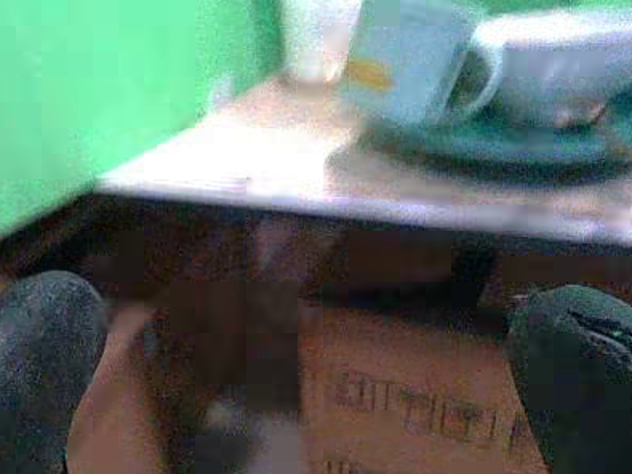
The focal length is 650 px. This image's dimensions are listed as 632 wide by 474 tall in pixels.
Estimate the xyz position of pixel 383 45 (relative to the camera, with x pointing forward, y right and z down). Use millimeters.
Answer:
(417, 41, -120)

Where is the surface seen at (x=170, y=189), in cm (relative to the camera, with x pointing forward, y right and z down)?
(43.6, -9.9, -3.2)

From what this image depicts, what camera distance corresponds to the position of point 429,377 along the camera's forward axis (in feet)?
1.933

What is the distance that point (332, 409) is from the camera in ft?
2.170

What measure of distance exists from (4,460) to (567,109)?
1.515ft

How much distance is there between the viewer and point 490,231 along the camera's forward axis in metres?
0.381

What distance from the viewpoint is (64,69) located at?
1.470 ft

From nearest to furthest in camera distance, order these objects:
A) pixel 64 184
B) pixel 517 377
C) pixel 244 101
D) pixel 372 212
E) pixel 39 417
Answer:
pixel 39 417, pixel 517 377, pixel 372 212, pixel 64 184, pixel 244 101

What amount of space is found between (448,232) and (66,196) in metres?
0.270

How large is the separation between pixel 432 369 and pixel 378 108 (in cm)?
25.7

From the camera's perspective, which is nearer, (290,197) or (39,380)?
(39,380)

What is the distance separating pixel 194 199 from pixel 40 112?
0.124m

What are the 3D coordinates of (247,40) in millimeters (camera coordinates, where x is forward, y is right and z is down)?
(644, -69, -193)

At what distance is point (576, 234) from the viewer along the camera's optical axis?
370 millimetres

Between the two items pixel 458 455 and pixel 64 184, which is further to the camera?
pixel 458 455

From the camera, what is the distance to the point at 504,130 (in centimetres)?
45.8

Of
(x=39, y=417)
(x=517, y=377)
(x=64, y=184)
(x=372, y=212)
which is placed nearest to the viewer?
(x=39, y=417)

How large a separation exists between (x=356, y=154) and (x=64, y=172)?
21.0 cm

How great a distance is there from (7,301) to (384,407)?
22.83 inches

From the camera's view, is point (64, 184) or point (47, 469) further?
point (64, 184)

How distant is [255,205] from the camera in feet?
1.385

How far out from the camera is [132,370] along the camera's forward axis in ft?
1.985

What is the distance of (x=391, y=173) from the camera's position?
0.437 m
